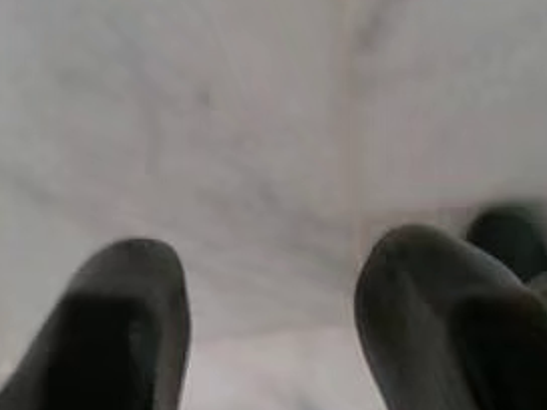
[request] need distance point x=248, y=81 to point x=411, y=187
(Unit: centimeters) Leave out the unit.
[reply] 16.0
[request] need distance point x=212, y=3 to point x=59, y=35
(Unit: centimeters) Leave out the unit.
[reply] 13.9
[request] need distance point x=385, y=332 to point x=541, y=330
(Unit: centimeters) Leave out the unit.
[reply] 2.6
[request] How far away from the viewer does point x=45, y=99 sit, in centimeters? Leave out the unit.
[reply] 71.3
